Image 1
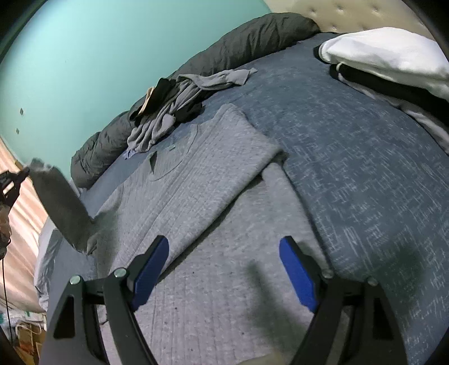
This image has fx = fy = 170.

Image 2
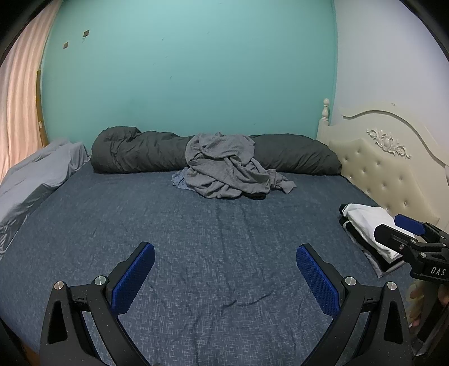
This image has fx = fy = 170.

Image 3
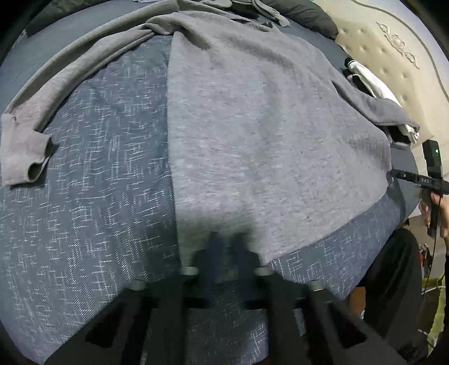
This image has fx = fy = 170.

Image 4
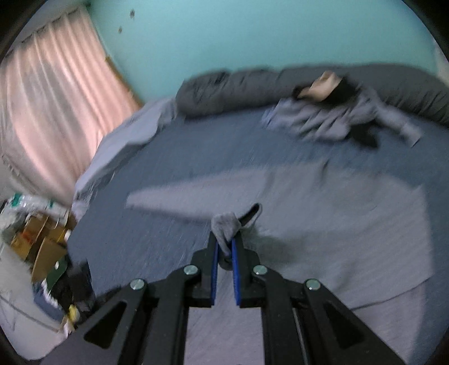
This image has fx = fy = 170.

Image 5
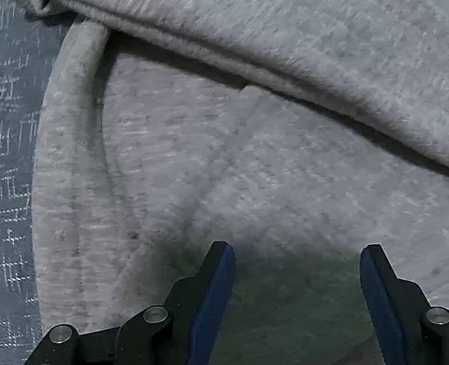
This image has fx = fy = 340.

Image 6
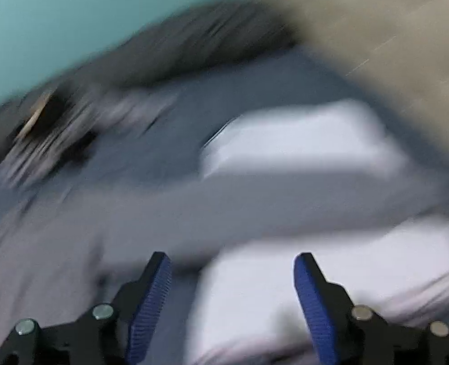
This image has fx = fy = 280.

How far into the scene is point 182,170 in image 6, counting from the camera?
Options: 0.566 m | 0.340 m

0.566 m

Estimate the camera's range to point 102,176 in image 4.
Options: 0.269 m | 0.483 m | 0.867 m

0.867 m

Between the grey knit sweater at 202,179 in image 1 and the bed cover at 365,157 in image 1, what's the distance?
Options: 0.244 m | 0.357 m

0.244 m

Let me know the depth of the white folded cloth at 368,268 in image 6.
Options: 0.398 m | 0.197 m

0.197 m

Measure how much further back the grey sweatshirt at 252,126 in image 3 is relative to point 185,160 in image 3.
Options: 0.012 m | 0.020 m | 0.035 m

0.035 m

